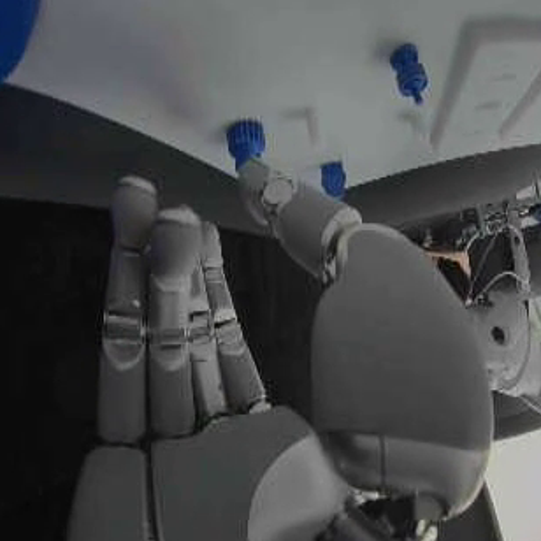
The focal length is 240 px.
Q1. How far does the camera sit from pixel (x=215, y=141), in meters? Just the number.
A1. 0.132

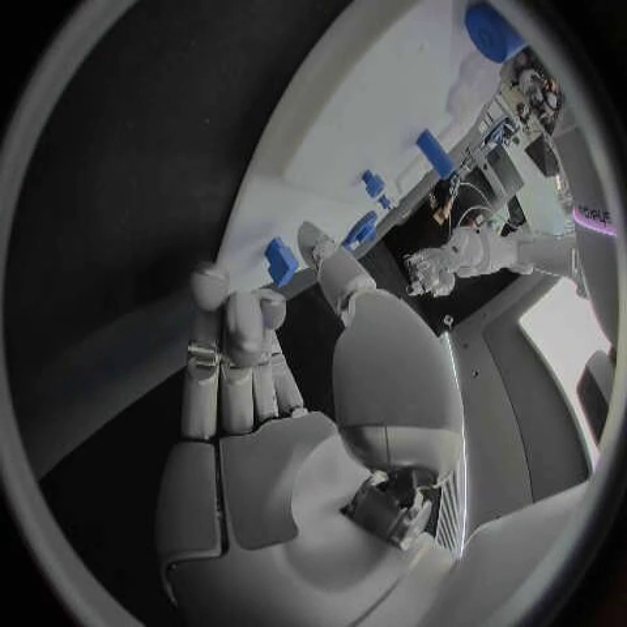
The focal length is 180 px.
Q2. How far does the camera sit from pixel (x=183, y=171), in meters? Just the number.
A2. 0.051

